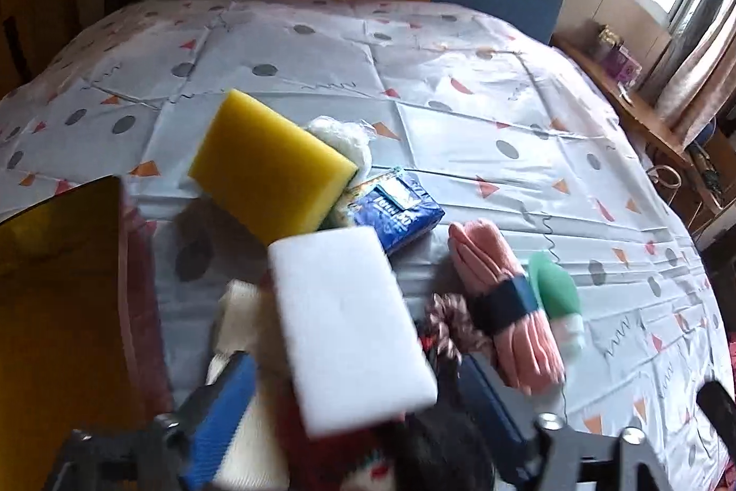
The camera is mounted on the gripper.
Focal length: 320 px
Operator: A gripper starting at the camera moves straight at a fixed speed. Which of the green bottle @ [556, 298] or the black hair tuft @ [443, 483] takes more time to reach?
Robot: The green bottle
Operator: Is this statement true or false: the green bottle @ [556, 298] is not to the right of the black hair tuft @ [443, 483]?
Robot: False
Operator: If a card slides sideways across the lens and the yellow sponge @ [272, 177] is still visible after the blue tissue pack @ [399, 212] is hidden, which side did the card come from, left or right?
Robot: Right
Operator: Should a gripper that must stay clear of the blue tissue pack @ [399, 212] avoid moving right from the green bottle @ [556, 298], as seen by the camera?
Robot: No
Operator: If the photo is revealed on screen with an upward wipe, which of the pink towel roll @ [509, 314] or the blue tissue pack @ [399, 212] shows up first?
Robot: The pink towel roll
